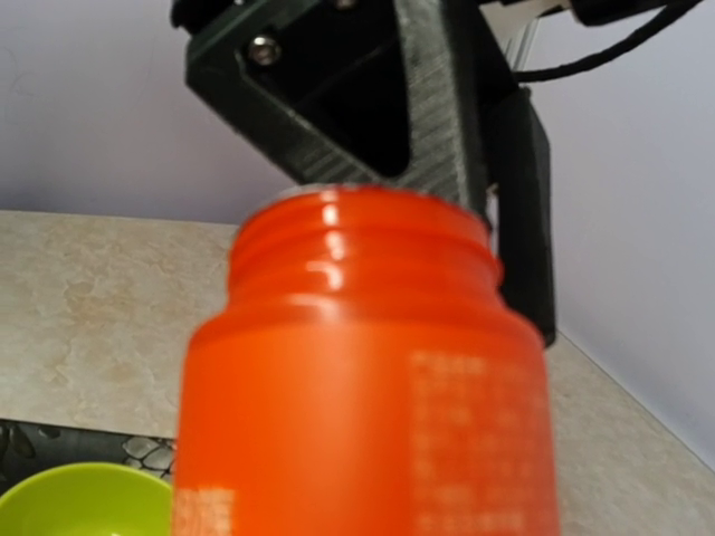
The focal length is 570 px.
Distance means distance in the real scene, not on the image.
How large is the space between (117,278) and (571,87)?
0.647m

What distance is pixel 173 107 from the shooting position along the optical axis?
71.2 centimetres

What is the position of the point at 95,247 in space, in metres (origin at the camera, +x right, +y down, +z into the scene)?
(-0.294, -0.024, 0.620)

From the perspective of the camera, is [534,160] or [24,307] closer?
[534,160]

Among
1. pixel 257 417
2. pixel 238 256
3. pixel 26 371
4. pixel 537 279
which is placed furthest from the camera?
pixel 26 371

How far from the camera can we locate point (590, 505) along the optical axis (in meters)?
0.435

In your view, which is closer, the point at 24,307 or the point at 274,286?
the point at 274,286

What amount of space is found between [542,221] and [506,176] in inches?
0.76

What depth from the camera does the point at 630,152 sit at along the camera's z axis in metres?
0.671

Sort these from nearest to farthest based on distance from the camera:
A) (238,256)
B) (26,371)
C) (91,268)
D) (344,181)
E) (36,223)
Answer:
1. (238,256)
2. (344,181)
3. (26,371)
4. (91,268)
5. (36,223)

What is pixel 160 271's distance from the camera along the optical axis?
609mm

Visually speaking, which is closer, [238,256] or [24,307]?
[238,256]

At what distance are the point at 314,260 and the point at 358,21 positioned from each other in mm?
73

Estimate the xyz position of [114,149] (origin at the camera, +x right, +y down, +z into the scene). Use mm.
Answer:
(-312, -157, 708)

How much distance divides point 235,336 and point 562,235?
77.8 centimetres

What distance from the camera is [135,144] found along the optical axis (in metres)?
0.716

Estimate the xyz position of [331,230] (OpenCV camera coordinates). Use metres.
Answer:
(-0.002, -0.005, 0.068)

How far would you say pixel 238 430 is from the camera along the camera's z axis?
2.23 inches

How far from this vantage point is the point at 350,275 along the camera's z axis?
0.063 meters

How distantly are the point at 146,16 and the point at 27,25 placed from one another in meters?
0.146

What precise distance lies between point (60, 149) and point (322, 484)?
2.470 ft

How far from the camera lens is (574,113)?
757 millimetres

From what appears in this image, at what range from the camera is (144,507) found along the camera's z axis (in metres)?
0.288
